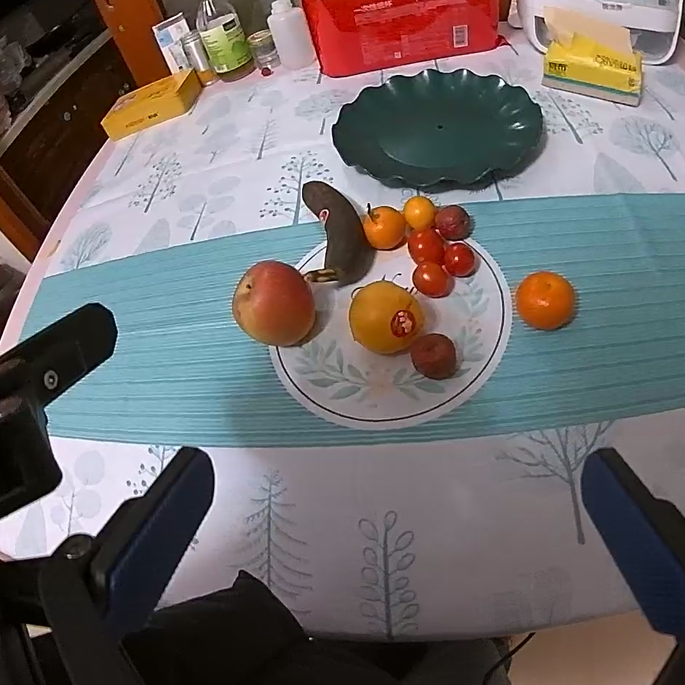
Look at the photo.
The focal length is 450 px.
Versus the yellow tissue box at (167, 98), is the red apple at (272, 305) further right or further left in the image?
right

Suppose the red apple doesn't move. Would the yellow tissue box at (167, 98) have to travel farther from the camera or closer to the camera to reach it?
closer

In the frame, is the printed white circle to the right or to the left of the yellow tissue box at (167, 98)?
right

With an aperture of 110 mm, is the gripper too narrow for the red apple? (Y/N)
N

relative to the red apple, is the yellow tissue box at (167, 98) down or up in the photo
up

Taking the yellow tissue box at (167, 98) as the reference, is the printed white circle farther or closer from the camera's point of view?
closer

